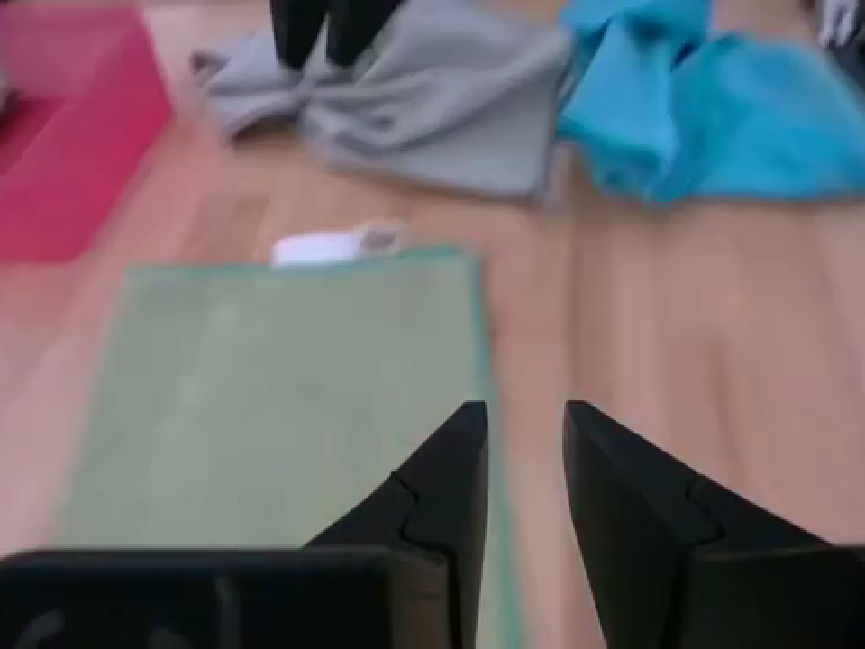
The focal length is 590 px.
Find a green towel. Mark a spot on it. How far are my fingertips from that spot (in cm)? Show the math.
Where the fingertips would meet: at (527, 431), depth ~ 11.0 cm
Green towel: at (285, 375), depth ~ 29.5 cm
Forward = object depth - fingertip depth = 29.5 - 11.0 = 18.5 cm
Right of the fingertips ~ -10.5 cm
Down from the fingertips ~ 0.4 cm
Distance = sqrt(forward**2 + right**2 + down**2) = sqrt(18.5**2 + (-10.5)**2 + 0.4**2) = 21.3 cm
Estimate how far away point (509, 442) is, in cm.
26.8
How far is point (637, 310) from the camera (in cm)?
30.4
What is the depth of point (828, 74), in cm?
37.7
